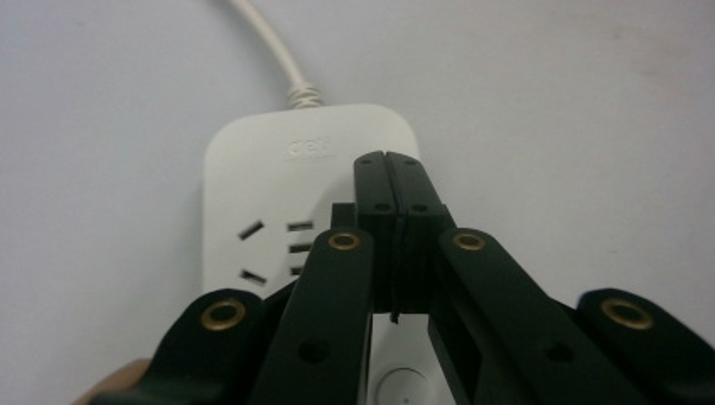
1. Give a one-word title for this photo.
Electrical
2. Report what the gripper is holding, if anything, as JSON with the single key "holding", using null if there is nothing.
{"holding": null}
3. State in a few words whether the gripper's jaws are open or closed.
Closed, tips together
4. distance camera the power strip @ 262,169
In mm, please. Answer in a sentence.
From where the picture was taken, the power strip @ 262,169 is about 116 mm away.
